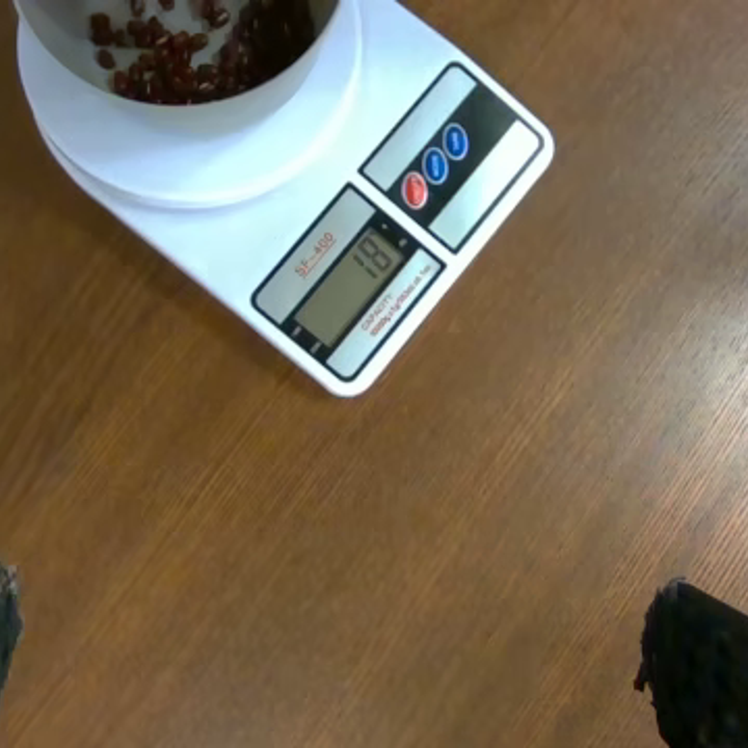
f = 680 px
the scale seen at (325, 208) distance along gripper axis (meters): 0.22
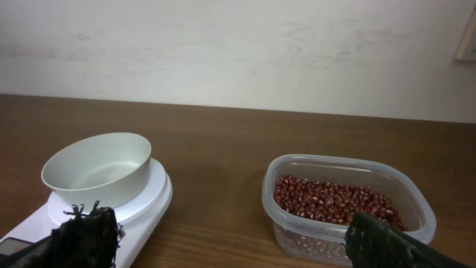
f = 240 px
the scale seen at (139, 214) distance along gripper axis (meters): 0.14
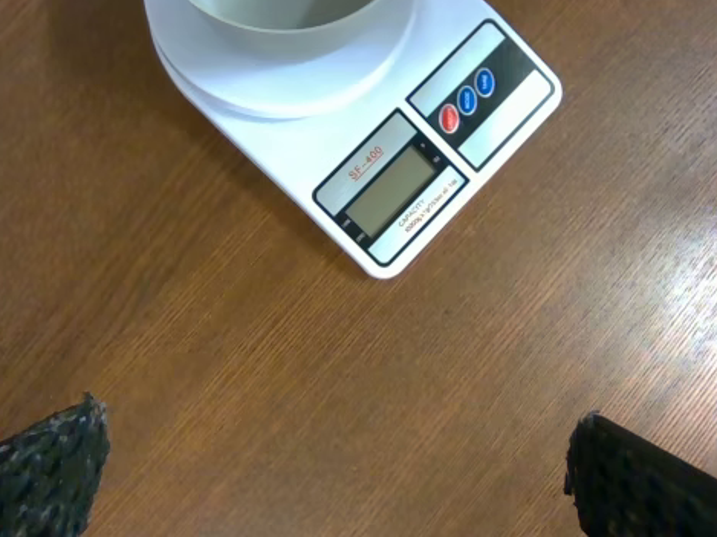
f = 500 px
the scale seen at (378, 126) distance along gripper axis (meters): 0.20
